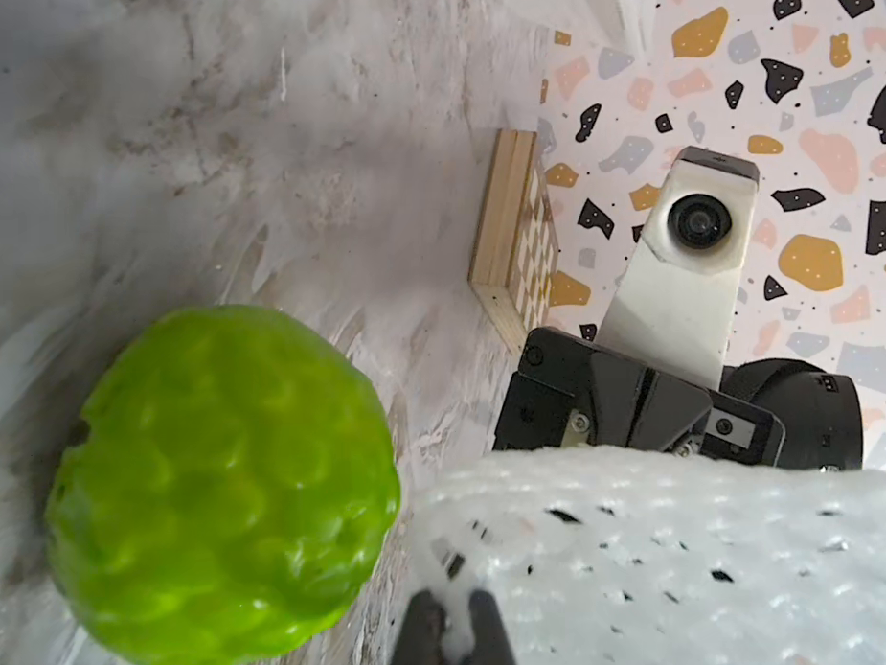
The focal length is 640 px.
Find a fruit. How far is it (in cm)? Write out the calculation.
Location: (220, 510)
Opposite edges: (87, 438), (376, 558)
Apparent size = √((376 − 87)² + (558 − 438)²) = 313 px
Physical size ≈ 6.3 cm
Distance = focal length × physical size ÷ apparent size = 640 × 6.3 ÷ 313 = 12.9 cm
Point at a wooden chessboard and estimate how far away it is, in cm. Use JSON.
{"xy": [514, 246], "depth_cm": 47.2}
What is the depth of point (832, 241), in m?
0.664
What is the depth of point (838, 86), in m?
0.650
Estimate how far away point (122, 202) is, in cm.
15.3
